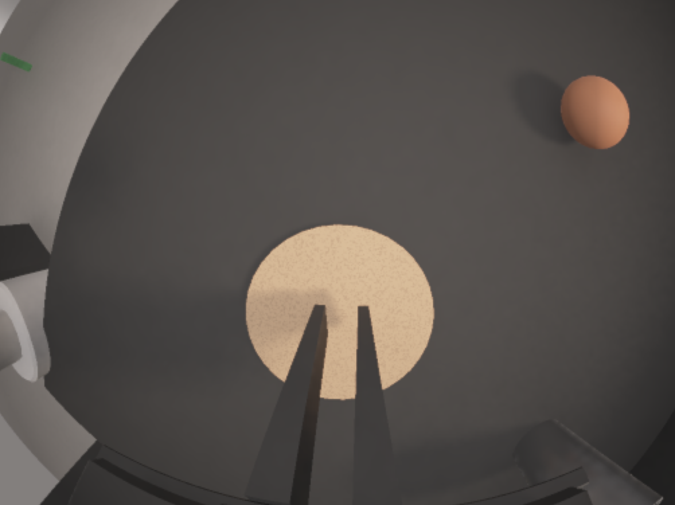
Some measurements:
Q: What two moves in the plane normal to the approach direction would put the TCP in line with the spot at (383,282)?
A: 1.8 centimeters right, then 0.7 centimeters up
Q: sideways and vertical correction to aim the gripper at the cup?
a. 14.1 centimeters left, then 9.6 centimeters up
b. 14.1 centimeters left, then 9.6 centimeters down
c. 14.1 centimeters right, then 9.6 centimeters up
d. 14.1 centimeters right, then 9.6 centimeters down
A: d
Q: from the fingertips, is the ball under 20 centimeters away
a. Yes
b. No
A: a
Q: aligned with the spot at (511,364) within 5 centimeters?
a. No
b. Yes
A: a
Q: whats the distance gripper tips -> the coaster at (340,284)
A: 1.7 centimeters
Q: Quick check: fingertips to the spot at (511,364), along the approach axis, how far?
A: 0.9 centimeters
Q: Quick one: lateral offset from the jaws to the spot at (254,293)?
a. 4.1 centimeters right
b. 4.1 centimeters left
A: b
